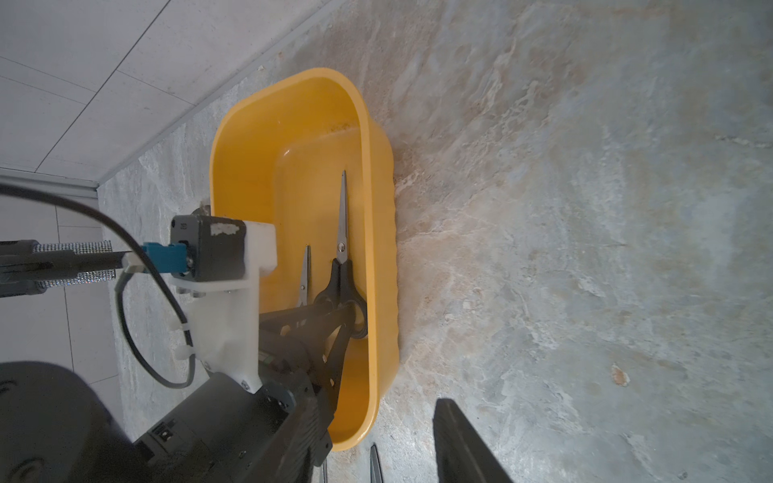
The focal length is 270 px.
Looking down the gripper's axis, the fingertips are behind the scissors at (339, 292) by 142 millimetres.
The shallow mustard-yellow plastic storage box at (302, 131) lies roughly 243 millimetres from the fingertips.
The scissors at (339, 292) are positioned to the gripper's left.
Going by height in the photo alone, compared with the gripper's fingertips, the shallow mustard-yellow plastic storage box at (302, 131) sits higher.
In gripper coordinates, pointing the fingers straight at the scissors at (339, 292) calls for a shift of 33 millimetres left and 49 millimetres down.
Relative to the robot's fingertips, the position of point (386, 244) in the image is higher.
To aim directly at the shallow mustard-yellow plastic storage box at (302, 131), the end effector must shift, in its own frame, up.
